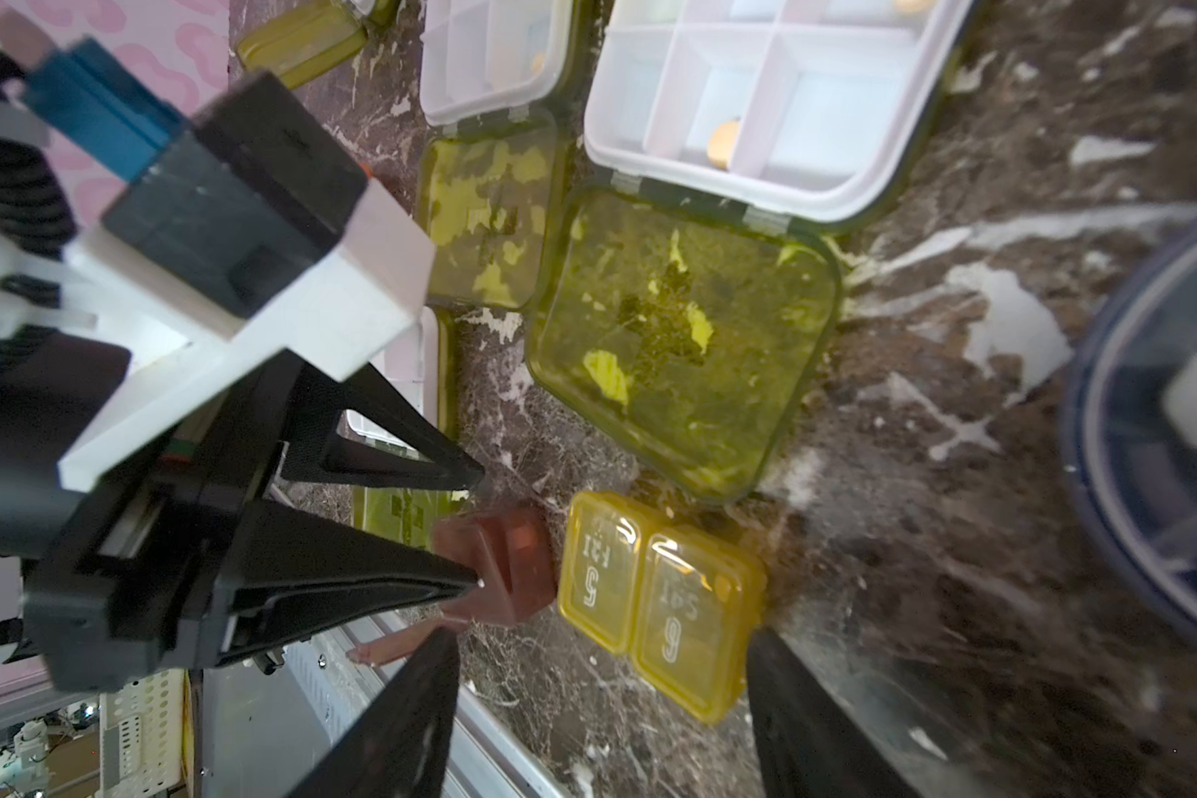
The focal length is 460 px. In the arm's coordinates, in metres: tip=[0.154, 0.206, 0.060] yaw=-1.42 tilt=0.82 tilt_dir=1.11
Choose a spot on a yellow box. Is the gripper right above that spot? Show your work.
Yellow box: at (656, 605)
Where the gripper would land: (679, 598)
Error right in the image ≈ -0.007 m
Error up in the image ≈ -0.004 m
Image right, in the arm's axes = (cos(yaw), sin(yaw)) = (cos(-1.42), sin(-1.42)) = (0.150, -0.989)
Image up, in the arm's axes = (-sin(yaw), cos(yaw)) = (0.989, 0.150)
Move = error right * image right + error up * image up = -0.007 * (0.150, -0.989) + (-0.004) * (0.989, 0.150) = (-0.005, 0.006) m
New position = tip + move = (0.154, 0.206) + (-0.005, 0.006) = (0.149, 0.212) m
Distance to move = sqrt((-0.005)^2 + 0.006^2) = 0.008 m
Lined up (within 0.02 m)? 0.008 < 0.02, so yes
